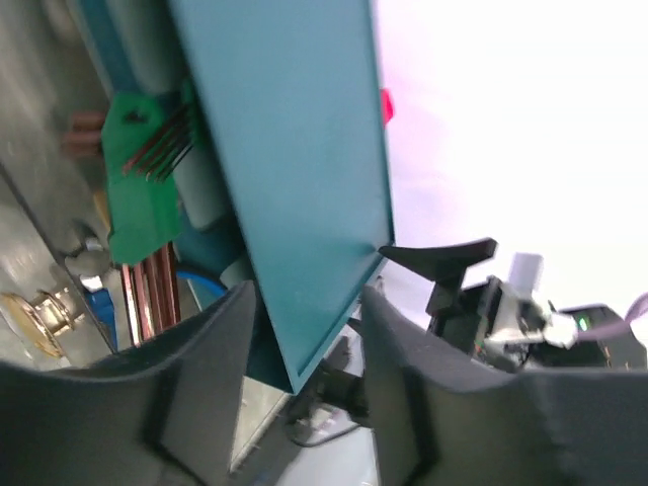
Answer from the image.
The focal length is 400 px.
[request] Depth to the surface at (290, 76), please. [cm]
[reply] about 26.7 centimeters
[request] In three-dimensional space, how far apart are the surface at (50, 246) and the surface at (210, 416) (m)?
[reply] about 0.276 meters
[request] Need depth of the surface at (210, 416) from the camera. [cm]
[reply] about 9.3 centimeters
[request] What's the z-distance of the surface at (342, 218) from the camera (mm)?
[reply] about 361 millimeters
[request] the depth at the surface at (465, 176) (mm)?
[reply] about 713 millimeters
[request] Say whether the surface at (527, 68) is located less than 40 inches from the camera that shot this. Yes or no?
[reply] yes
